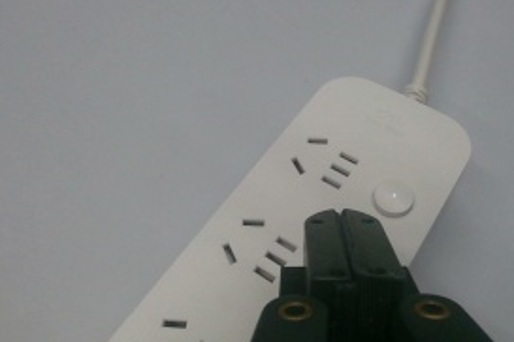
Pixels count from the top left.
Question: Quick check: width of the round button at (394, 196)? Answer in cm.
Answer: About 1.4 cm

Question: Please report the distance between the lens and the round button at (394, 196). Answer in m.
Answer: About 0.144 m

